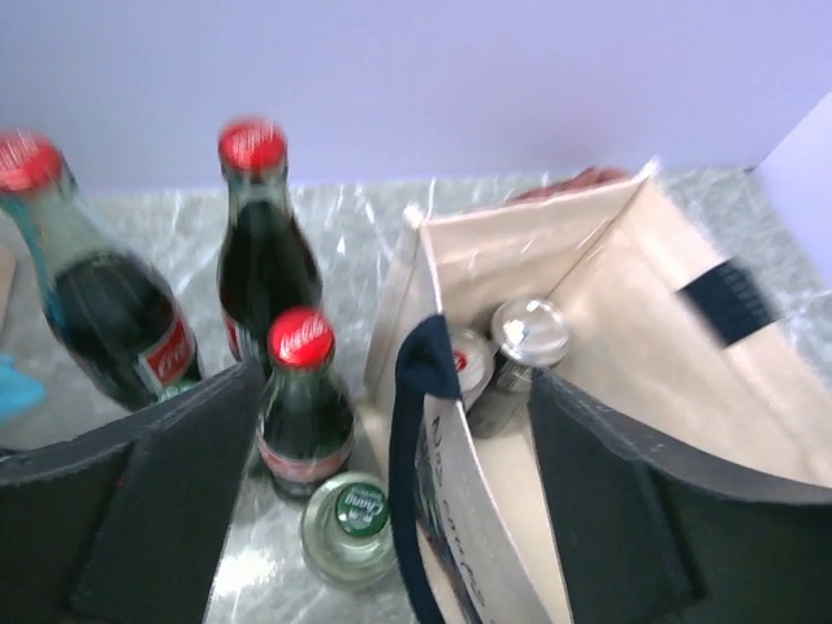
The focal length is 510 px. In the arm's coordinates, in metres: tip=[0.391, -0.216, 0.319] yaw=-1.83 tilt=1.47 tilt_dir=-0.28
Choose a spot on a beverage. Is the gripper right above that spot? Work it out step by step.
Beverage: pixel (345, 523)
Going straight down, the gripper lands at: (352, 491)
Offset right in the picture ≈ -0.002 m
Offset up in the picture ≈ -0.015 m
Picture right, in the arm's axes = (cos(yaw), sin(yaw)) = (cos(-1.83), sin(-1.83)) = (-0.256, -0.967)
Picture up, in the arm's axes = (-sin(yaw), cos(yaw)) = (0.967, -0.256)
Move = offset right × picture right + offset up × picture up = -0.002 × (-0.256, -0.967) + (-0.015) × (0.967, -0.256) = (-0.014, 0.006) m
Target = tip + move = (0.391, -0.216) + (-0.014, 0.006) = (0.377, -0.210) m
Distance to move = √((-0.014)² + 0.006²) = 0.015 m
Lined up (within 0.02 m)? 0.015 < 0.02, so yes
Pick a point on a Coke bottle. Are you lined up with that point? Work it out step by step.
Coke bottle: pixel (111, 308)
Going straight down, the gripper lands at: (352, 491)
Offset right in the picture ≈ -0.129 m
Offset up in the picture ≈ 0.071 m
Picture right, in the arm's axes = (cos(yaw), sin(yaw)) = (cos(-1.83), sin(-1.83)) = (-0.256, -0.967)
Picture up, in the arm's axes = (-sin(yaw), cos(yaw)) = (0.967, -0.256)
Move = offset right × picture right + offset up × picture up = -0.129 × (-0.256, -0.967) + 0.071 × (0.967, -0.256) = (0.102, 0.107) m
Target = tip + move = (0.391, -0.216) + (0.102, 0.107) = (0.493, -0.109) m
Distance to move = √(0.102² + 0.107²) = 0.148 m
Lined up (within 0.02 m)? 0.148 ≥ 0.02, so no
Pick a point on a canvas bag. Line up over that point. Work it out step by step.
Canvas bag: pixel (614, 252)
Going straight down, the gripper lands at: (352, 491)
Offset right in the picture ≈ 0.140 m
Offset up in the picture ≈ 0.133 m
Picture right, in the arm's axes = (cos(yaw), sin(yaw)) = (cos(-1.83), sin(-1.83)) = (-0.256, -0.967)
Picture up, in the arm's axes = (-sin(yaw), cos(yaw)) = (0.967, -0.256)
Move = offset right × picture right + offset up × picture up = 0.140 × (-0.256, -0.967) + 0.133 × (0.967, -0.256) = (0.093, -0.169) m
Target = tip + move = (0.391, -0.216) + (0.093, -0.169) = (0.484, -0.385) m
Distance to move = √(0.093² + (-0.169)²) = 0.193 m
Lined up to begin with (within 0.02 m)? 0.193 ≥ 0.02, so no
